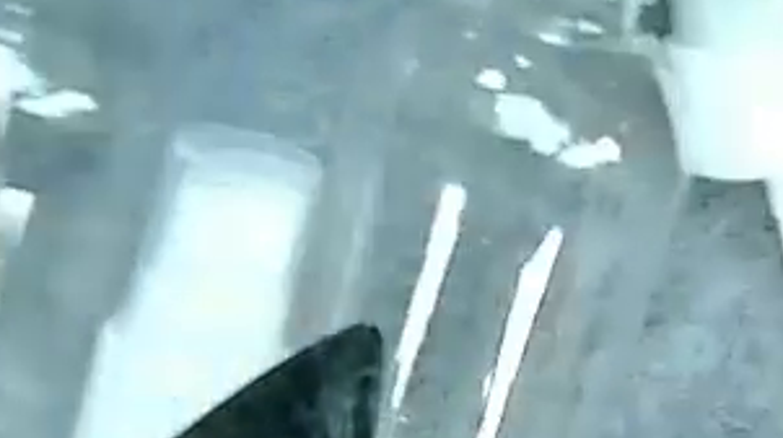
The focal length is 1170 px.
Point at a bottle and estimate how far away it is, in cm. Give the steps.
Pixel: (509, 174)
Endpoints: (342, 310), (642, 325)
Apparent span = sqrt((642 - 342)**2 + (325 - 310)**2) = 300 px
Real span ~ 4.2 cm
Depth = focal length * real span / apparent span = 1170 * 4.2 / 300 = 16.4 cm
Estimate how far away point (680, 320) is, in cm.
16.3
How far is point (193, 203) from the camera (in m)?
0.161
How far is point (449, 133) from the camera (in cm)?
15.6
